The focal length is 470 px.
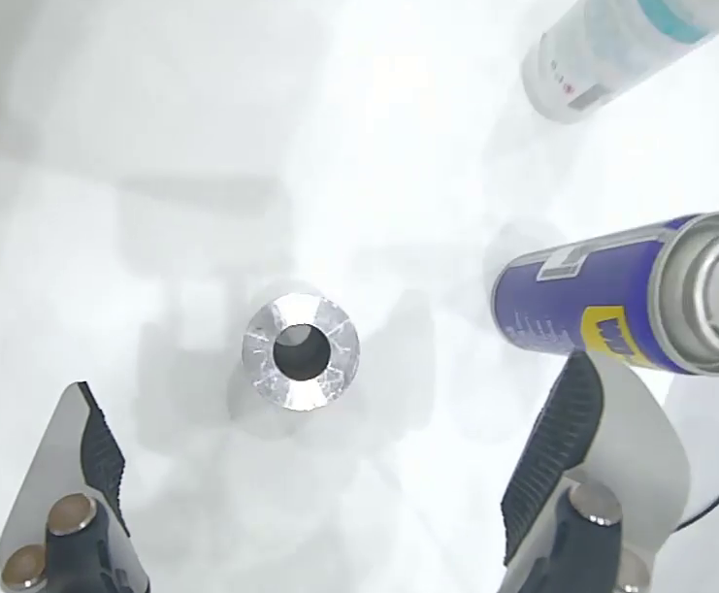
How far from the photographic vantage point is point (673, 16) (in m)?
0.138

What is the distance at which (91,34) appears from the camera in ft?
0.613

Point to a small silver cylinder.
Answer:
(300,350)

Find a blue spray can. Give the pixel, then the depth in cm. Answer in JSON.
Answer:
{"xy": [611, 301], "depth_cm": 13.7}

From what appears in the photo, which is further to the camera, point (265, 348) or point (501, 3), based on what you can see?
point (501, 3)

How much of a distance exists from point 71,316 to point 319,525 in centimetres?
13.7

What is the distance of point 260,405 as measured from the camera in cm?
19.8

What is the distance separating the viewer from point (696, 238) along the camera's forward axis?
122 millimetres

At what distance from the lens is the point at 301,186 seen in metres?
0.199

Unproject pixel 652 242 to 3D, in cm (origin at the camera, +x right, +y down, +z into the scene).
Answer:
(8.0, -1.4, 13.0)

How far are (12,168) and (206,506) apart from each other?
159mm

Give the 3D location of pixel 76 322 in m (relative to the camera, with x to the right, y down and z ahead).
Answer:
(-0.116, 0.012, 0.186)

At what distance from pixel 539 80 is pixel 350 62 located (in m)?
0.079

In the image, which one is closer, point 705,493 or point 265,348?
point 265,348

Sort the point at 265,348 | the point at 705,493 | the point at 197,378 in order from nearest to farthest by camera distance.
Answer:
the point at 265,348 < the point at 197,378 < the point at 705,493

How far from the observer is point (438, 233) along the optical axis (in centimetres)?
20.8

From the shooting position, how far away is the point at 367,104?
8.00 inches

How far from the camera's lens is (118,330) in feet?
0.620

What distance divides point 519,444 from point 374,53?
0.184 meters
